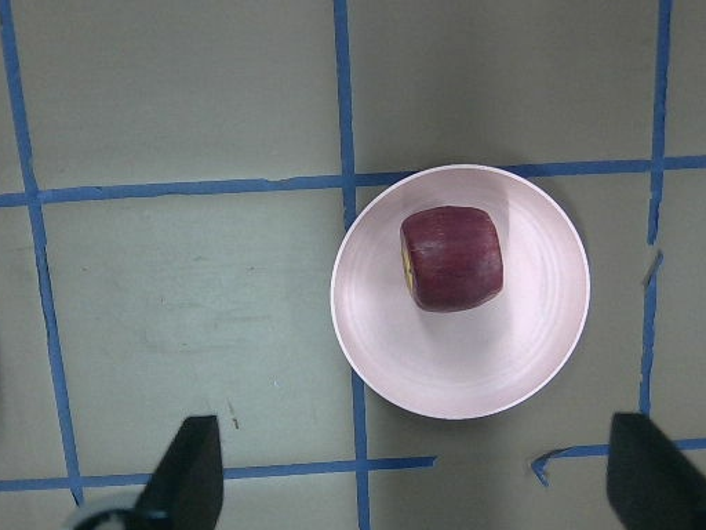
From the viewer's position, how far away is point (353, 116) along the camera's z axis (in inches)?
19.19

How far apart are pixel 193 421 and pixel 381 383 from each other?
1.239 ft

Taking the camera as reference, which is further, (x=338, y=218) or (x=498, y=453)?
(x=498, y=453)

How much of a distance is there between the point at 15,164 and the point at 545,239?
405 mm

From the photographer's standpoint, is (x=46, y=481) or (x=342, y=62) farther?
(x=46, y=481)

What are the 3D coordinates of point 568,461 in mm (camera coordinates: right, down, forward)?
(184, 168, 545)

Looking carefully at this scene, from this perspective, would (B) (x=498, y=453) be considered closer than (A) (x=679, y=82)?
No

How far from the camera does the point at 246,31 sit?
0.47 m

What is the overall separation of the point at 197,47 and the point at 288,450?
1.067 ft

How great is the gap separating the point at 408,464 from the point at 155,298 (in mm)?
250

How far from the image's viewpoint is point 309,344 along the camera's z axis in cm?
52.1

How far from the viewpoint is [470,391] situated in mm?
518

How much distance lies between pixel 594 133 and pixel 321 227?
8.74 inches

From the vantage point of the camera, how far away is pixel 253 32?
0.47m

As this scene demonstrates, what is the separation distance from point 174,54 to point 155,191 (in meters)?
0.10

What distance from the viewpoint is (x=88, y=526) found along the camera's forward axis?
0.10 metres

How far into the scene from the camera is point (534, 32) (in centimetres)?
47.8

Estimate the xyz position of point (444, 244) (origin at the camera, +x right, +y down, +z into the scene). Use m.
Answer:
(0.061, -0.013, 0.428)

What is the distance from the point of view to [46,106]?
1.582 feet

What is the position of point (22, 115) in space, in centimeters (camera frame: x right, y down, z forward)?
(-24.4, -11.1, 48.3)

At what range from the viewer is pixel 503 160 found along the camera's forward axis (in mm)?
496
